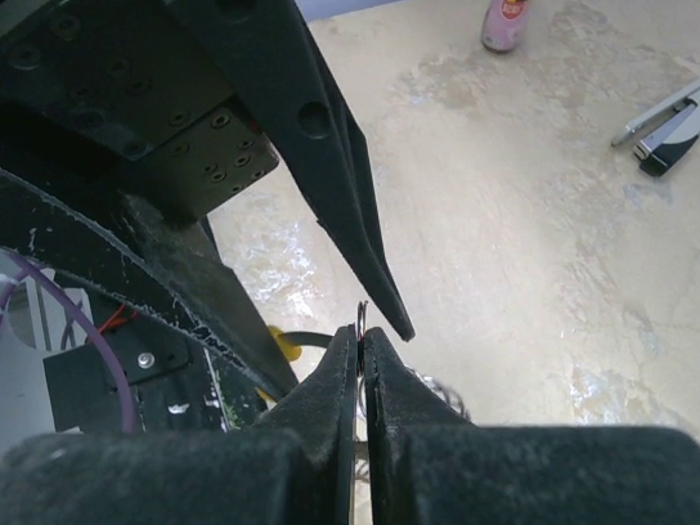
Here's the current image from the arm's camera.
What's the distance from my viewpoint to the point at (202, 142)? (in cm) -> Somewhere near 15.2 centimetres.
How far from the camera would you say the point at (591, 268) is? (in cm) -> Estimated at 48.6 centimetres.
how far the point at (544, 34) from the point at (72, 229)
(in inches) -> Straight line: 25.4 inches.
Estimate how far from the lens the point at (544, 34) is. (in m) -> Roughly 0.622 metres from the viewpoint.
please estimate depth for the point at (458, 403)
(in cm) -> It's about 42.8 centimetres away.
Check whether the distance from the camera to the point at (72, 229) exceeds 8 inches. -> no
